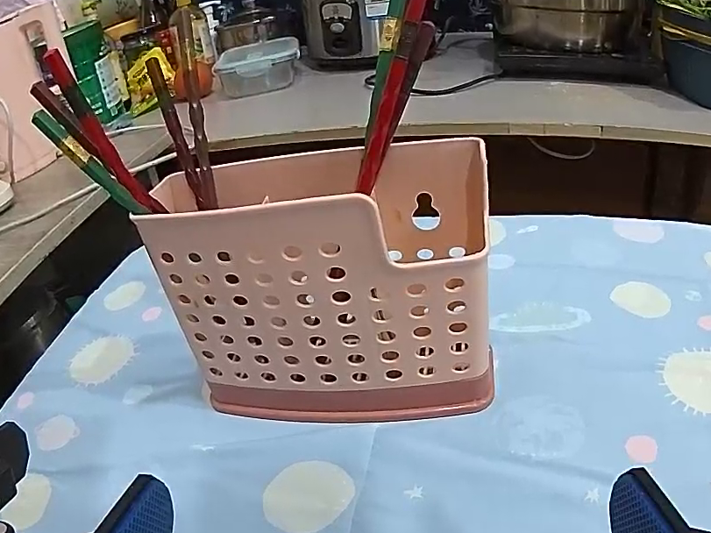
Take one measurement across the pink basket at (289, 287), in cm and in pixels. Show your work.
Actual size ≈ 15.9 cm
Opposite edges: (306, 152), (326, 420)
Apparent size = √((326 − 306)² + (420 − 152)²) = 269 px
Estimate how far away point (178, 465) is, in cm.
31.4
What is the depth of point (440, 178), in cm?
29.2
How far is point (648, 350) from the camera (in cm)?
34.0
